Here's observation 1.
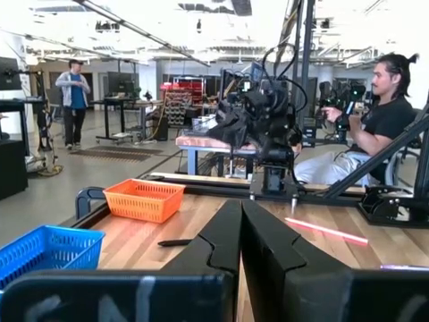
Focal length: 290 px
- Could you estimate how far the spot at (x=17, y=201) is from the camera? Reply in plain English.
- From the look of it, the spot at (x=17, y=201) is 9.3 feet from the camera.
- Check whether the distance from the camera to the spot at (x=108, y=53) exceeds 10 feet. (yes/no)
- Yes.
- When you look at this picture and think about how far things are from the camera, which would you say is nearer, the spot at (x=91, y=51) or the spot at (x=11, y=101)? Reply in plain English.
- Comparing the spot at (x=91, y=51) with the spot at (x=11, y=101), the nearer to the camera is the spot at (x=11, y=101).
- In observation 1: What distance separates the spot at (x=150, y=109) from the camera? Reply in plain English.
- The depth of the spot at (x=150, y=109) is 16.9 feet.
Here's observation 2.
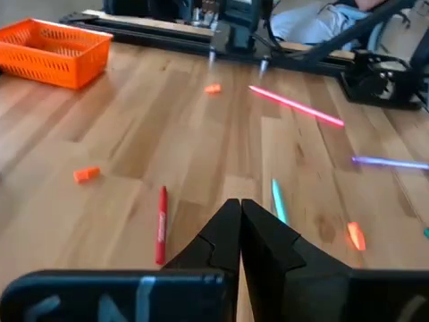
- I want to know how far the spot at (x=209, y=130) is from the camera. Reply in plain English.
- The image puts the spot at (x=209, y=130) at a depth of 1.3 feet.
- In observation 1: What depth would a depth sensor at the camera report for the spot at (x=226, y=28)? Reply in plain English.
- The spot at (x=226, y=28) sits 14.8 feet from the camera.
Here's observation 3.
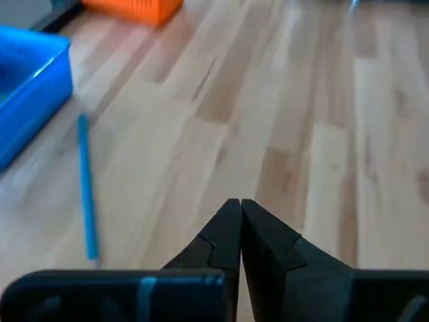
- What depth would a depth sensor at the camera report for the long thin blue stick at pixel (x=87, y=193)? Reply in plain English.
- The image puts the long thin blue stick at pixel (x=87, y=193) at a depth of 0.8 feet.
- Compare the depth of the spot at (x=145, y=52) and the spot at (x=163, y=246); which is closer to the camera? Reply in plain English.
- Between the spot at (x=163, y=246) and the spot at (x=145, y=52), the nearer to the camera turns out to be the spot at (x=163, y=246).
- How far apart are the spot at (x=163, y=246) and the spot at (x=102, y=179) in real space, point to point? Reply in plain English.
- The direct distance between the spot at (x=163, y=246) and the spot at (x=102, y=179) works out to 0.3 feet.
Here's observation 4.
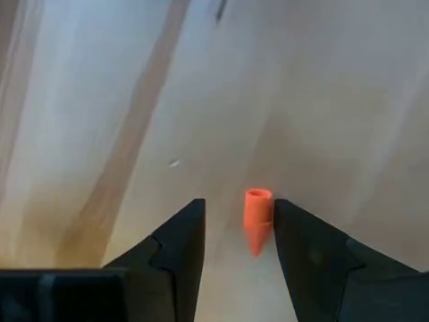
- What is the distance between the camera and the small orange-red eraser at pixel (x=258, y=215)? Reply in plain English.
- Measured from the camera, the small orange-red eraser at pixel (x=258, y=215) is 0.4 feet away.
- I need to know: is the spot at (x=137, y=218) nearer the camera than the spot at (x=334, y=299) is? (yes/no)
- No.
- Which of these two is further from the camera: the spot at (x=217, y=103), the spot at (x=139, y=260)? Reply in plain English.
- Of the spot at (x=217, y=103) and the spot at (x=139, y=260), the one farther from the camera is the spot at (x=217, y=103).
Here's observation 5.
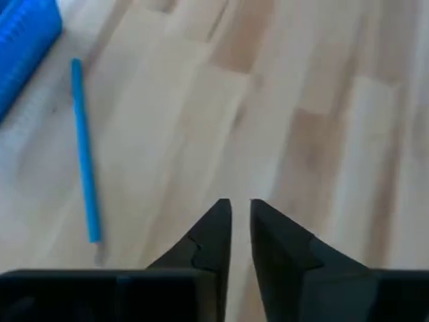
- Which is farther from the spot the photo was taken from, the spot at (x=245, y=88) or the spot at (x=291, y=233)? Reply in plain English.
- Looking at the spot at (x=245, y=88) and the spot at (x=291, y=233), the one further back is the spot at (x=245, y=88).
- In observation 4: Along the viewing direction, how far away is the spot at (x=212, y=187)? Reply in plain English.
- The camera's distance to the spot at (x=212, y=187) comes out to 0.4 feet.
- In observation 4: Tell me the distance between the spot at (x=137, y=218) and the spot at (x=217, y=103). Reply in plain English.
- A string stretched from the spot at (x=137, y=218) to the spot at (x=217, y=103) would measure 0.2 feet.
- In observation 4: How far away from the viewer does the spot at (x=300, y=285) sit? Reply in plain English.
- The spot at (x=300, y=285) appears at a camera distance of 0.3 feet.
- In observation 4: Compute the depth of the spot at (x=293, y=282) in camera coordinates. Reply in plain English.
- The spot at (x=293, y=282) lies at roughly 0.3 feet from the camera.
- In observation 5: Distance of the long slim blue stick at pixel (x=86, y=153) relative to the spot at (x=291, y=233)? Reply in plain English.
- The straight-line distance between the spot at (x=291, y=233) and the long slim blue stick at pixel (x=86, y=153) is 0.6 feet.
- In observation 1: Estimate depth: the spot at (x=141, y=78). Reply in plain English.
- The range from the camera to the spot at (x=141, y=78) is 16.2 feet.
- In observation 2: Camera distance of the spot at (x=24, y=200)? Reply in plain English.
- The spot at (x=24, y=200) appears at a camera distance of 0.9 feet.
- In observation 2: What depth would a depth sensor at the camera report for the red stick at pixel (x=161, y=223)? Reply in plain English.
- Seen from the camera, the red stick at pixel (x=161, y=223) lies at a depth of 0.9 feet.
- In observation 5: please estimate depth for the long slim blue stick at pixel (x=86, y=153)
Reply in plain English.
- The long slim blue stick at pixel (x=86, y=153) appears at a camera distance of 0.8 feet.
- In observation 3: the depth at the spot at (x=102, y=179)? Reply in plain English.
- The scene depth at the spot at (x=102, y=179) is 0.9 feet.
